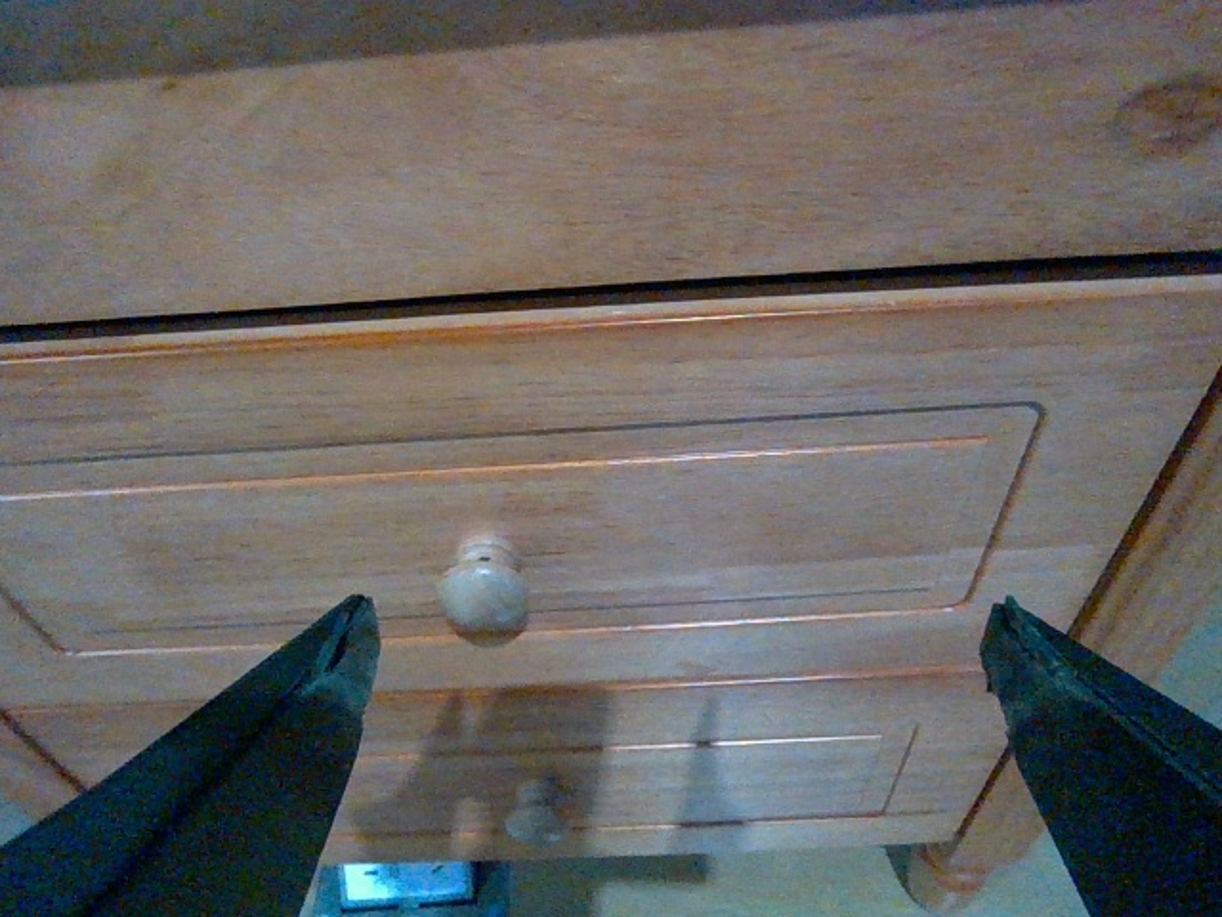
Q1. Guess how far the drawer is from the lens.
A1. 0.200m.

Q2. Set the gripper width for the smooth knob: how wide is it?
A2. 0.023m.

Q3. How far apart are the drawer near (764, 518) and the smooth knob near (482, 595) in real space, point to point?
A3. 0.076m.

